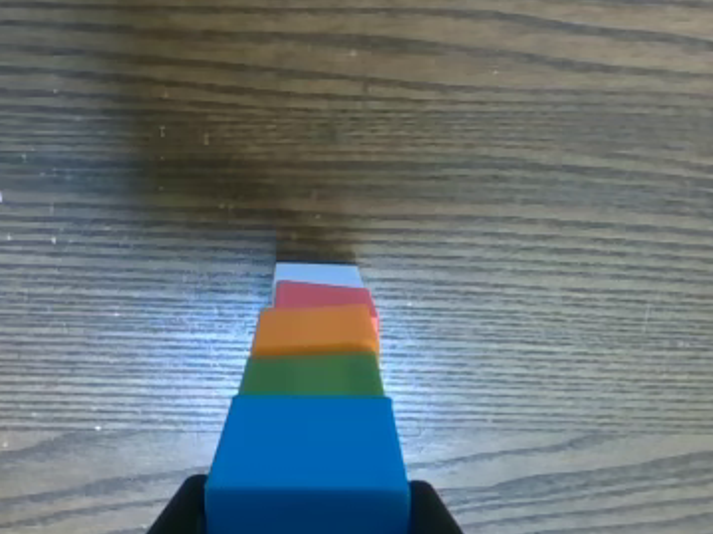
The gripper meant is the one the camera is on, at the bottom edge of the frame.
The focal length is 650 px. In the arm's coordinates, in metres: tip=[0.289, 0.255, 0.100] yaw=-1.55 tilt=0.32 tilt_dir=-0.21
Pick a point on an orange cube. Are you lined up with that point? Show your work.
Orange cube: pixel (314, 328)
Going straight down, the gripper lands at: (311, 510)
Gap right in the image: about 0.001 m
Gap up in the image: about 0.014 m
Image right, in the arm's axes = (cos(yaw), sin(yaw)) = (cos(-1.55), sin(-1.55)) = (0.021, -1.000)
Image up, in the arm's axes = (-sin(yaw), cos(yaw)) = (1.000, 0.021)
Move = gap right * image right + gap up * image up = 0.001 * (0.021, -1.000) + 0.014 * (1.000, 0.021) = (0.014, -0.001) m
Goal = tip + move = (0.289, 0.255) + (0.014, -0.001) = (0.303, 0.254) m
Length of the move = sqrt(0.014^2 + (-0.001)^2) = 0.014 m
Lined up (within 0.02 m)? 0.014 < 0.02, so yes
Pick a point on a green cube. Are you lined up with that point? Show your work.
Green cube: pixel (310, 374)
Going straight down, the gripper lands at: (311, 510)
Gap right in the image: about 0.000 m
Gap up in the image: about 0.012 m
Image right, in the arm's axes = (cos(yaw), sin(yaw)) = (cos(-1.55), sin(-1.55)) = (0.021, -1.000)
Image up, in the arm's axes = (-sin(yaw), cos(yaw)) = (1.000, 0.021)
Move = gap right * image right + gap up * image up = 0.000 * (0.021, -1.000) + 0.012 * (1.000, 0.021) = (0.012, 0.000) m
Goal = tip + move = (0.289, 0.255) + (0.012, 0.000) = (0.301, 0.255) m
Length of the move = sqrt(0.012^2 + 0.000^2) = 0.012 m
Lined up (within 0.02 m)? 0.012 < 0.02, so yes
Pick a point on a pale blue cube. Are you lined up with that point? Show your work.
Pale blue cube: pixel (316, 270)
Going straight down, the gripper lands at: (311, 510)
Gap right in the image: about 0.002 m
Gap up in the image: about 0.014 m
Image right, in the arm's axes = (cos(yaw), sin(yaw)) = (cos(-1.55), sin(-1.55)) = (0.021, -1.000)
Image up, in the arm's axes = (-sin(yaw), cos(yaw)) = (1.000, 0.021)
Move = gap right * image right + gap up * image up = 0.002 * (0.021, -1.000) + 0.014 * (1.000, 0.021) = (0.014, -0.002) m
Goal = tip + move = (0.289, 0.255) + (0.014, -0.002) = (0.303, 0.253) m
Length of the move = sqrt(0.014^2 + (-0.002)^2) = 0.014 m
Lined up (within 0.02 m)? 0.014 < 0.02, so yes
